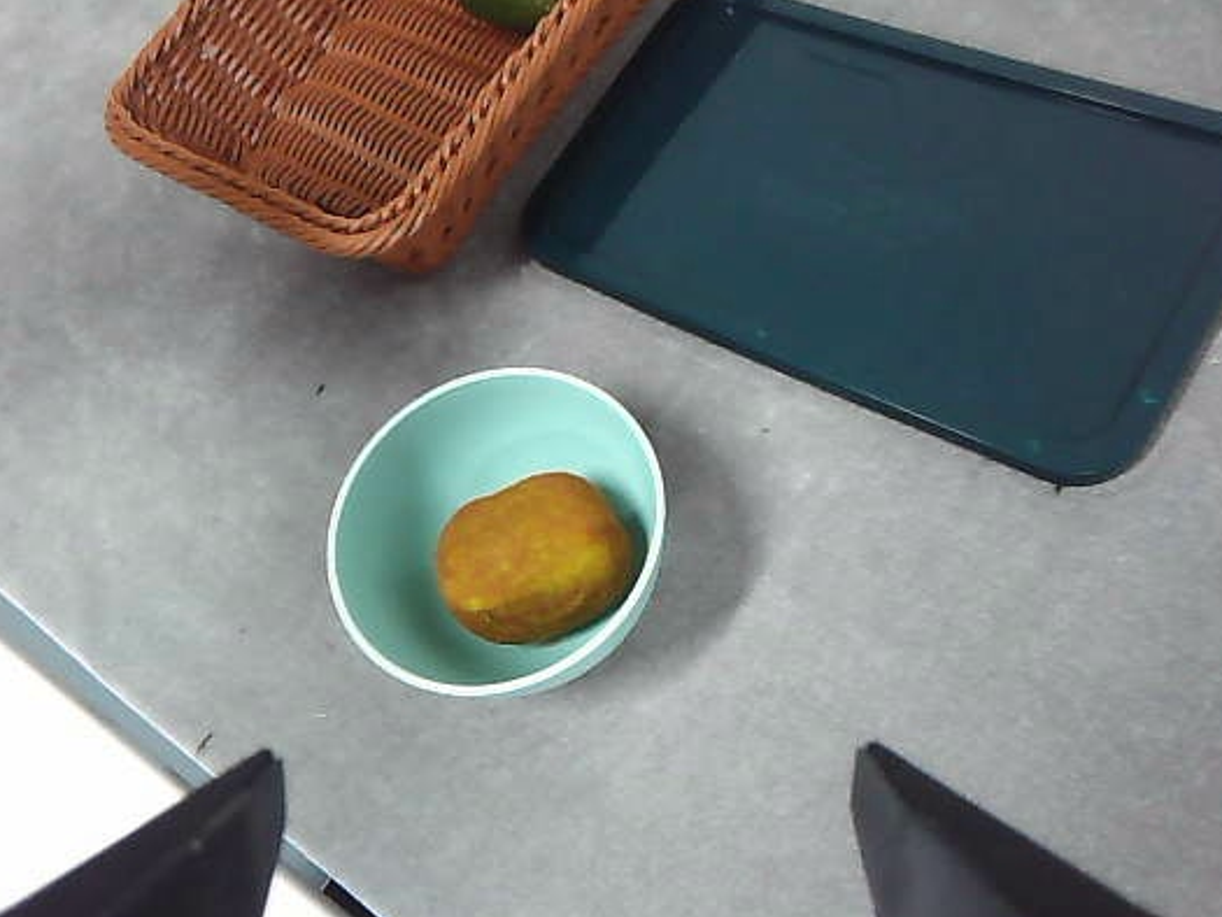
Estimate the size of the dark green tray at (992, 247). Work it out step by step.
Real size ≈ 26.7 cm
Edge pixels: (618, 82), (1212, 326)
Size in the image = √((1212 - 618)² + (326 - 82)²) = 642 px
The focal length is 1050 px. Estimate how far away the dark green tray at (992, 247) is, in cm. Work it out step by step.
Distance = focal length × real size / size in the image = 1050 × 26.7 / 642 = 43.7 cm
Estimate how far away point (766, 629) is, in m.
0.372
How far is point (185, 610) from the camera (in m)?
0.441
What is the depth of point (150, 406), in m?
0.490
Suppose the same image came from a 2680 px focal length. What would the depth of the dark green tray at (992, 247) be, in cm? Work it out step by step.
Distance = focal length × real size / size in the image = 2680 × 26.7 / 642 = 111.5 cm
